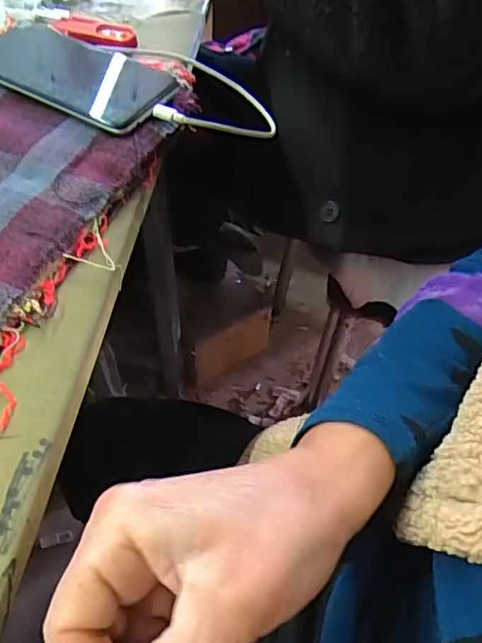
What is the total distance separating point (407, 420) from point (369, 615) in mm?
108

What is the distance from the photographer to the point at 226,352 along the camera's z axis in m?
1.210

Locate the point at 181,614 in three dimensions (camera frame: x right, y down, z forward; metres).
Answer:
(-0.018, 0.089, 0.161)

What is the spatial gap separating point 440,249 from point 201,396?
0.615 meters

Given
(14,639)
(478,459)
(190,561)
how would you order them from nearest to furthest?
(190,561) < (478,459) < (14,639)

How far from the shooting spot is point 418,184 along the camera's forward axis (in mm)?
632

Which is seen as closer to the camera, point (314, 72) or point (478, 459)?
point (478, 459)

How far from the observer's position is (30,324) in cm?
30.4

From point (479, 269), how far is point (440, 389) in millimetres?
100

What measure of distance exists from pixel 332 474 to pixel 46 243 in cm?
21.9

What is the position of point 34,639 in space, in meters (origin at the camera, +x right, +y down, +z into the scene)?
(-0.342, 0.526, 0.862)

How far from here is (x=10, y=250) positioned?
0.321 m

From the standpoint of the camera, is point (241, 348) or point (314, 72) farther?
point (241, 348)

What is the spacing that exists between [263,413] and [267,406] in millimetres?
20

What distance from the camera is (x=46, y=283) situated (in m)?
0.319

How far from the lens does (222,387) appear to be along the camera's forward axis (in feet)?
3.869

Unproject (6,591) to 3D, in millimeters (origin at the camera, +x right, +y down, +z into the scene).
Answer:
(-99, 114, 220)

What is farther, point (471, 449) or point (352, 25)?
point (352, 25)

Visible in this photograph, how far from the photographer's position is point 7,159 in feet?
1.226

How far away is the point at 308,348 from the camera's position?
125.8 centimetres

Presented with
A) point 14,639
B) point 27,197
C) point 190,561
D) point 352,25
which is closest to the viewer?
point 190,561

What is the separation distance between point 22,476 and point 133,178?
0.696 feet

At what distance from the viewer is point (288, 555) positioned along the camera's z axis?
172 mm
